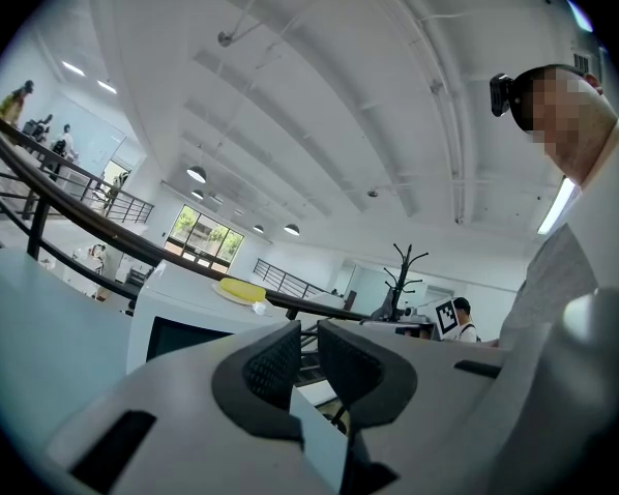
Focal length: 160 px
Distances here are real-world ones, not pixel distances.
From the spot at (x=307, y=172) to the spot at (x=281, y=206) it is 2.3 meters.
The spot at (x=217, y=241) appears at a camera distance of 6.6 meters.
The camera's distance to the spot at (x=281, y=206) is greater than its distance to the spot at (x=366, y=246) by 1.5 meters.
Taking depth into account, the spot at (x=448, y=213) and the spot at (x=217, y=241) are 8.3 meters apart.
Between the spot at (x=272, y=199) and the spot at (x=448, y=213), the one more in the foreground is the spot at (x=448, y=213).
The front-to-back separation from the spot at (x=310, y=145) back to the spot at (x=307, y=172) is 1.0 meters.
